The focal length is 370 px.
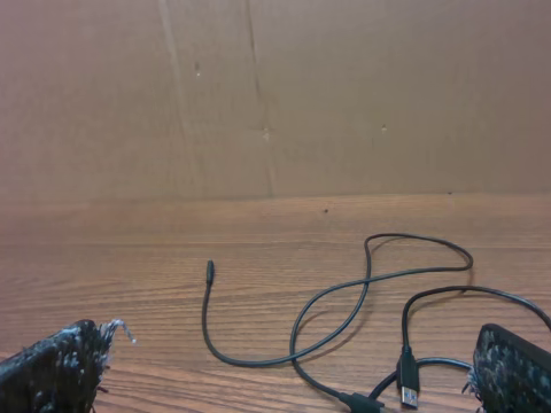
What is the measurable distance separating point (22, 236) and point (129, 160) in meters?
0.216

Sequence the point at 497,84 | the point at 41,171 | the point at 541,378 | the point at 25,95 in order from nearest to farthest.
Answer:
the point at 541,378 < the point at 497,84 < the point at 25,95 < the point at 41,171

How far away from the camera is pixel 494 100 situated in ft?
1.711

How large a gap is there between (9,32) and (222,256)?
0.552 m

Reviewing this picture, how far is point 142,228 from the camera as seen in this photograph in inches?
24.19

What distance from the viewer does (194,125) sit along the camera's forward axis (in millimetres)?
648

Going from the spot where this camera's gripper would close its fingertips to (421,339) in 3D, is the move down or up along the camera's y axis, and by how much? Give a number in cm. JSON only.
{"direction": "down", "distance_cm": 8.4}

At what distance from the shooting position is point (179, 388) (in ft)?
1.042

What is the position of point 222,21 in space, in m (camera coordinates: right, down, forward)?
(-0.080, -0.281, 0.566)

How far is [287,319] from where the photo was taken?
0.374 metres

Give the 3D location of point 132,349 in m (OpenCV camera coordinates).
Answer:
(-0.138, 0.138, 0.367)

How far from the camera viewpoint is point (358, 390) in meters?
0.289

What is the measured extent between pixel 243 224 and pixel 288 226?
74 mm

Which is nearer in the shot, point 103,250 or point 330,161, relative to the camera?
point 103,250

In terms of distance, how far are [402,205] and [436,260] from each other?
0.157 metres

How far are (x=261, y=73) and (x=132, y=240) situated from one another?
32.7 cm

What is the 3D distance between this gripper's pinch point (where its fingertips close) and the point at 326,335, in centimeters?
27.0

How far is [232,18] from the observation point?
561mm

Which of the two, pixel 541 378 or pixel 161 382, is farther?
pixel 161 382

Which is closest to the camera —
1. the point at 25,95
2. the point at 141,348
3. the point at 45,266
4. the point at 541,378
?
the point at 541,378

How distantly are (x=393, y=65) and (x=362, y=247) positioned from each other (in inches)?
10.72

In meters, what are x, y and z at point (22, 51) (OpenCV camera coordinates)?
(-0.440, -0.271, 0.666)

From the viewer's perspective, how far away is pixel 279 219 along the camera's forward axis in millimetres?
580

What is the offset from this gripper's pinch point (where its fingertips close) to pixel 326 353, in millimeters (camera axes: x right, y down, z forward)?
(41, 96, 232)

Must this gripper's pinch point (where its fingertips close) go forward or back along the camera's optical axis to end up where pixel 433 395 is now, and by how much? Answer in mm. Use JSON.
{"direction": "forward", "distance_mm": 180}

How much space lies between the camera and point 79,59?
0.646 m

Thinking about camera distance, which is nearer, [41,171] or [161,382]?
[161,382]
